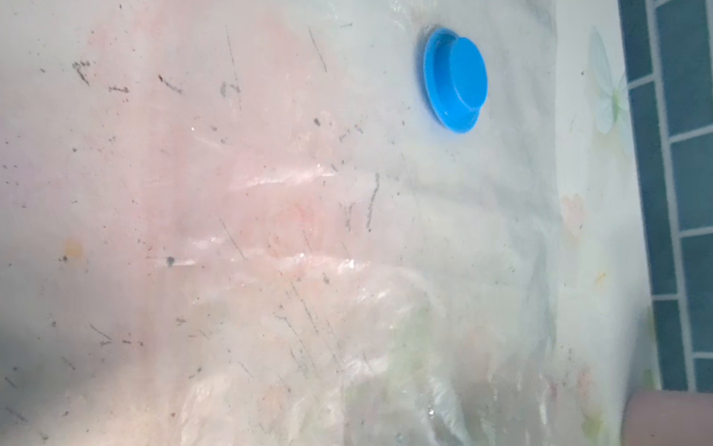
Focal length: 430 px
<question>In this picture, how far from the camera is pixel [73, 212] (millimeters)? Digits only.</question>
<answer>120</answer>
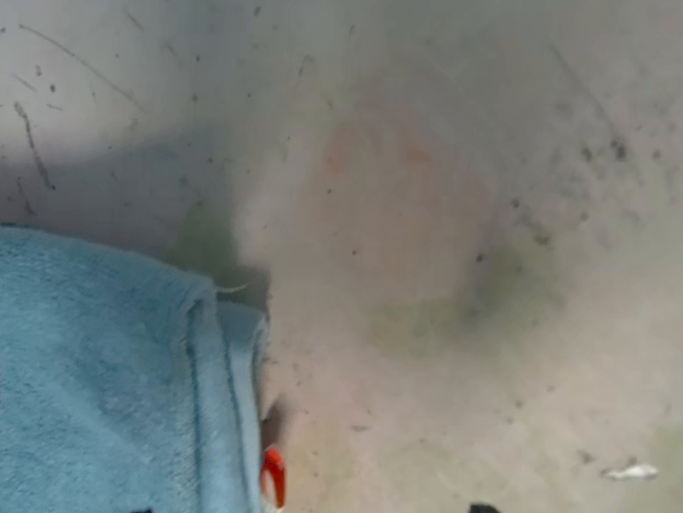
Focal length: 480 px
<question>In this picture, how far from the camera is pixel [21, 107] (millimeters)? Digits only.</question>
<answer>152</answer>
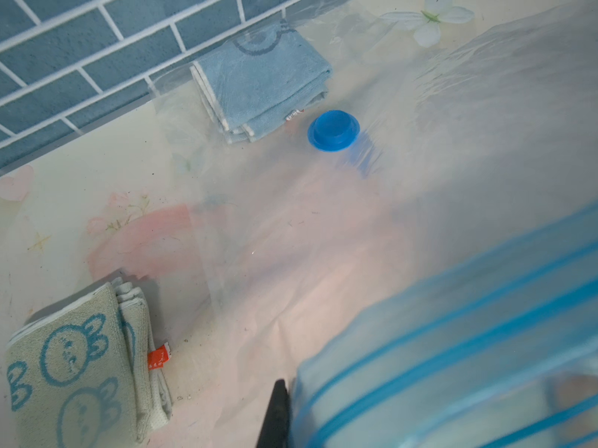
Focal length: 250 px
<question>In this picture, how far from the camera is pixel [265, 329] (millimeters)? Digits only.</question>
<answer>236</answer>
